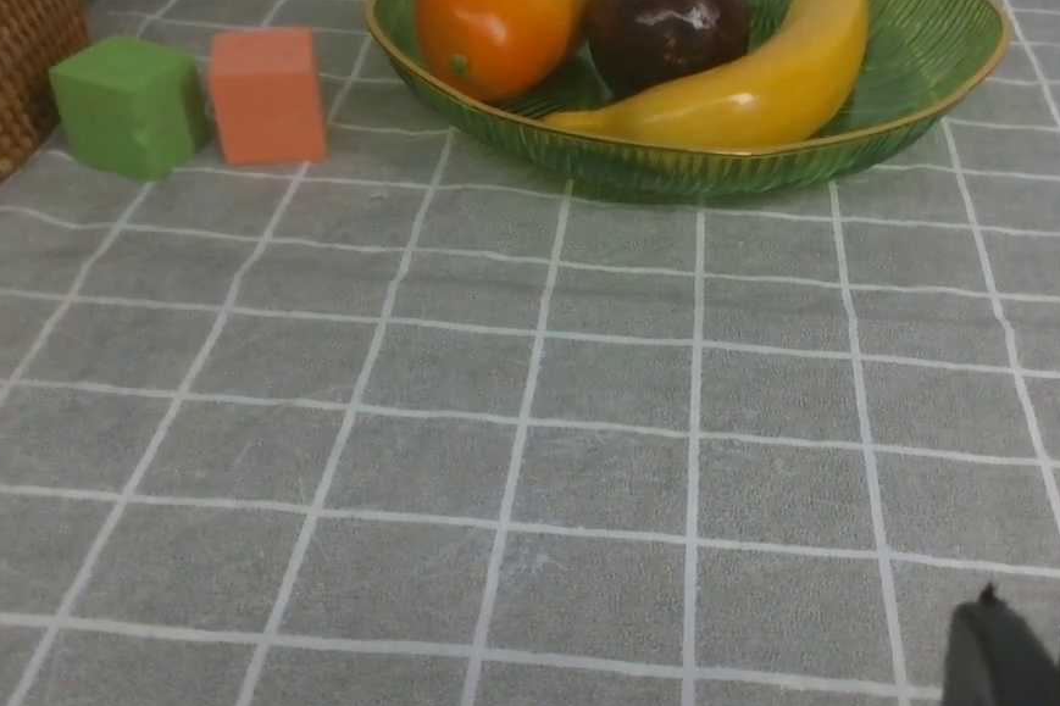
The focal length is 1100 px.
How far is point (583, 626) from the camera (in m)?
0.263
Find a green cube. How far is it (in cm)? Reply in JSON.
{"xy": [127, 84], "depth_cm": 37.5}
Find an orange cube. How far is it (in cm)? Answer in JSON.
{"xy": [262, 76], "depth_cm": 38.0}
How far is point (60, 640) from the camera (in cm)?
25.4
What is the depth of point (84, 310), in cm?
34.2
